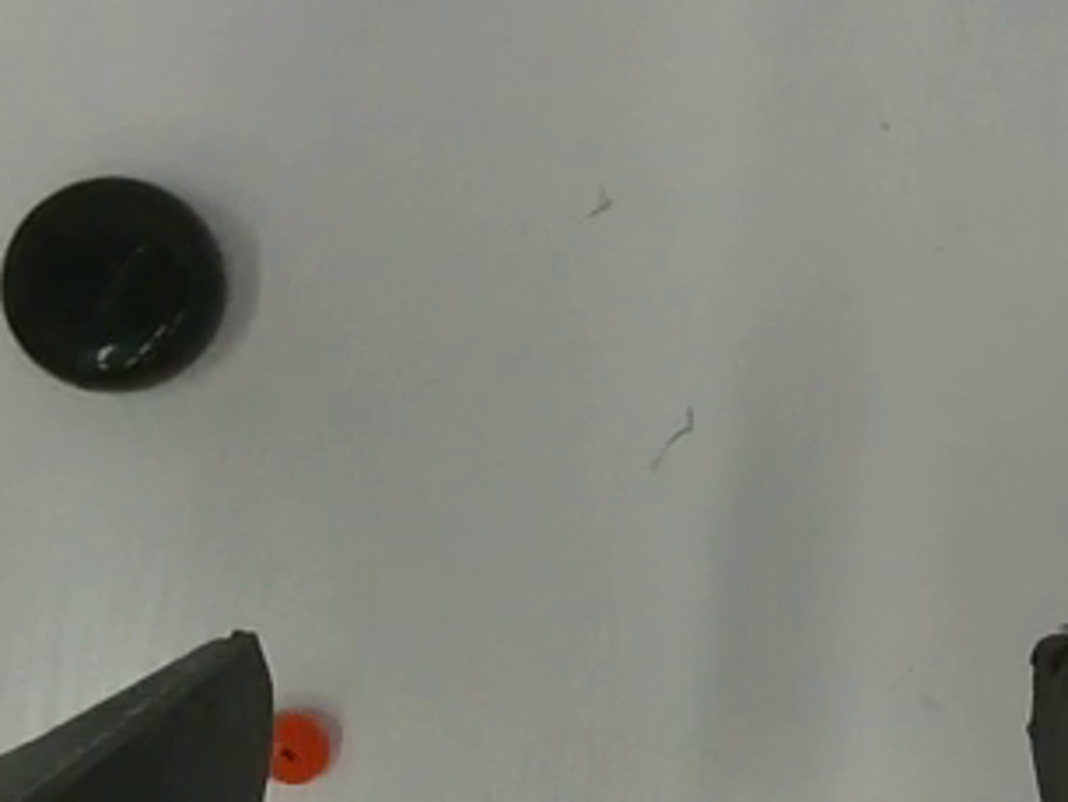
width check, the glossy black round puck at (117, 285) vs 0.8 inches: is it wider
Yep.
